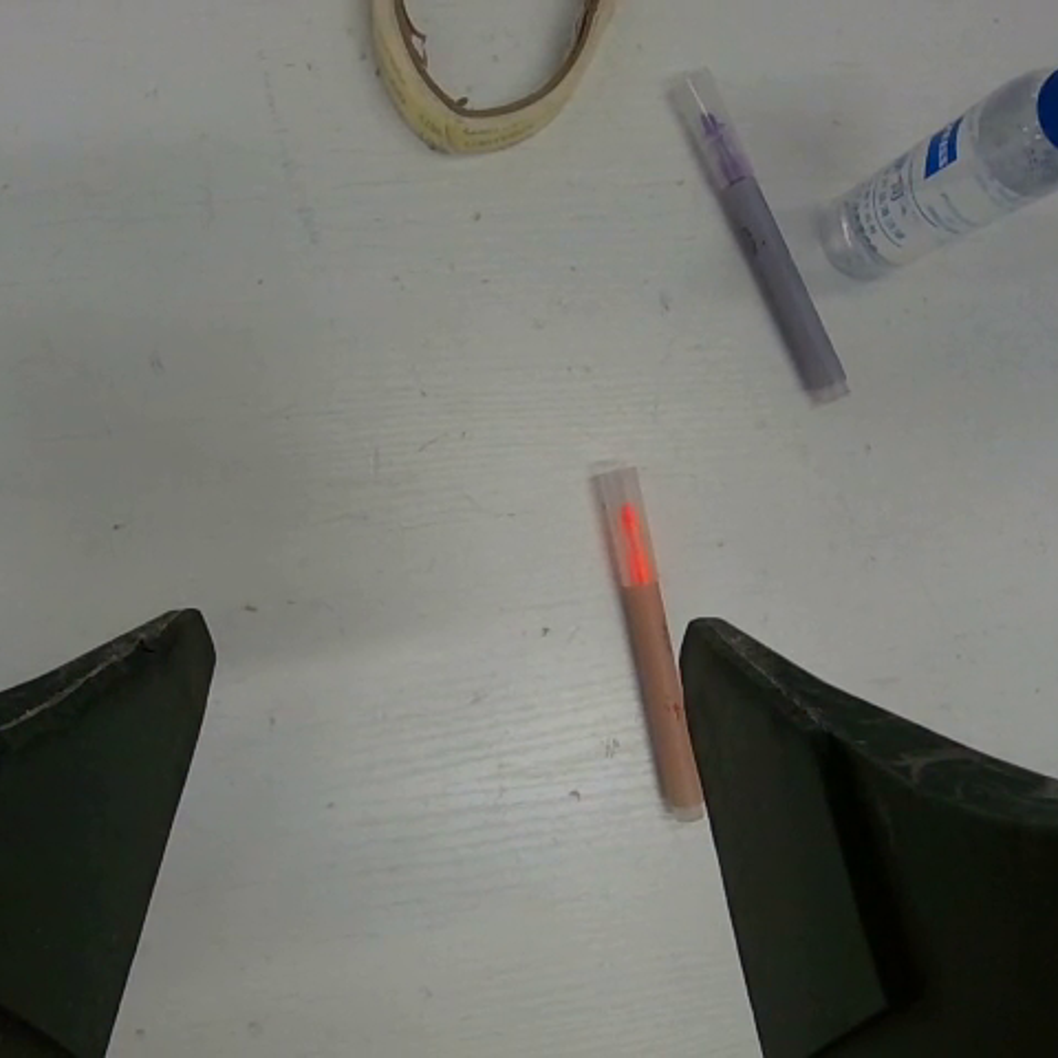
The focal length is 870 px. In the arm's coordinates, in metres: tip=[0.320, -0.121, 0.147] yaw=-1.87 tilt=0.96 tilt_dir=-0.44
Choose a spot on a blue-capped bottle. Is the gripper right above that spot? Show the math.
Blue-capped bottle: pixel (1021, 144)
Going straight down, the gripper lands at: (382, 614)
Error right in the picture ≈ 0.155 m
Error up in the picture ≈ 0.122 m
Picture right, in the arm's axes = (cos(yaw), sin(yaw)) = (cos(-1.87), sin(-1.87)) = (-0.295, -0.956)
Picture up, in the arm's axes = (-sin(yaw), cos(yaw)) = (0.956, -0.295)
Move = error right × picture right + error up × picture up = 0.155 × (-0.295, -0.956) + 0.122 × (0.956, -0.295) = (0.071, -0.184) m
New position = tip + move = (0.320, -0.121) + (0.071, -0.184) = (0.391, -0.305) m
Distance to move = √(0.071² + (-0.184)²) = 0.197 m
Lined up (within 0.02 m)? 0.197 ≥ 0.02, so no
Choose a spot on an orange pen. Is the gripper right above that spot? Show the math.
Orange pen: pixel (618, 486)
Going straight down, the gripper lands at: (382, 614)
Error right in the picture ≈ 0.077 m
Error up in the picture ≈ 0.043 m
Picture right, in the arm's axes = (cos(yaw), sin(yaw)) = (cos(-1.87), sin(-1.87)) = (-0.295, -0.956)
Picture up, in the arm's axes = (-sin(yaw), cos(yaw)) = (0.956, -0.295)
Move = error right × picture right + error up × picture up = 0.077 × (-0.295, -0.956) + 0.043 × (0.956, -0.295) = (0.018, -0.086) m
New position = tip + move = (0.320, -0.121) + (0.018, -0.086) = (0.338, -0.207) m
Distance to move = √(0.018² + (-0.086)²) = 0.088 m
Lined up (within 0.02 m)? 0.088 ≥ 0.02, so no
